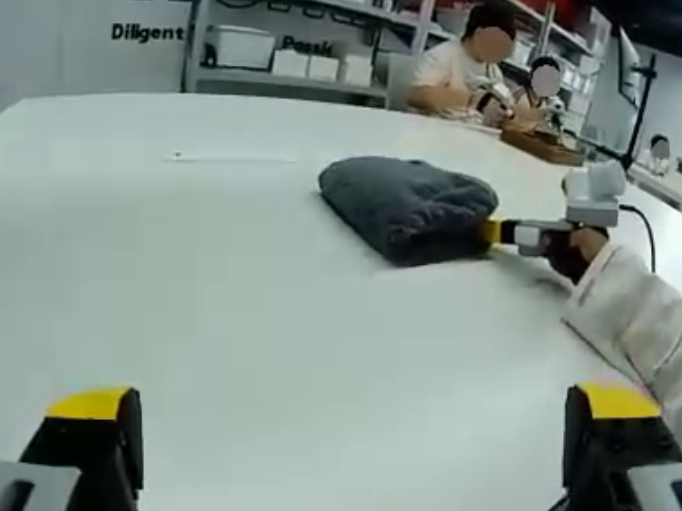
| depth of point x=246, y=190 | 47cm |
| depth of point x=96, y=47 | 193cm |
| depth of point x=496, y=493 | 18cm |
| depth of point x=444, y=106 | 151cm |
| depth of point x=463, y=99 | 149cm |
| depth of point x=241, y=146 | 63cm |
